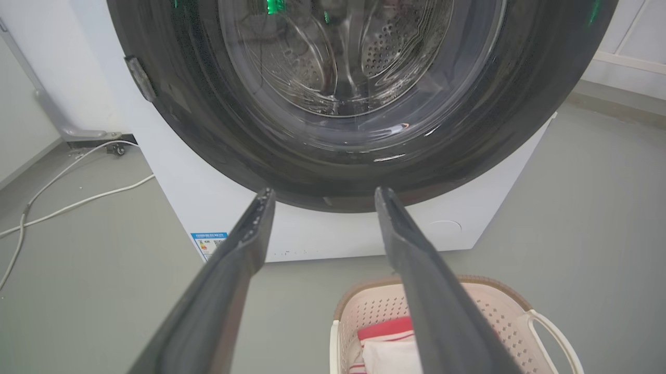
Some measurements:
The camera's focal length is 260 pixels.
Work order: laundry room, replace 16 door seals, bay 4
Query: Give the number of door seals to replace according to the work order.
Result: 16 door seals
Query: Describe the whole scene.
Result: A two-fingered gripper points toward a white front-loading washing machine with a dark round rim. In front of it, on a grey-green floor, sits a pale perforated basket holding some red and white fabric. A white cable lies on the floor to the left.
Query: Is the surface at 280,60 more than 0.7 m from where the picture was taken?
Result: no
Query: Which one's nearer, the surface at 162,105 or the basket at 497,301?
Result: surface at 162,105
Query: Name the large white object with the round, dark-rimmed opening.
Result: A front-loading washing machine
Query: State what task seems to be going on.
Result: The gripper seems to be doing laundry, moving items between a container and a machine.
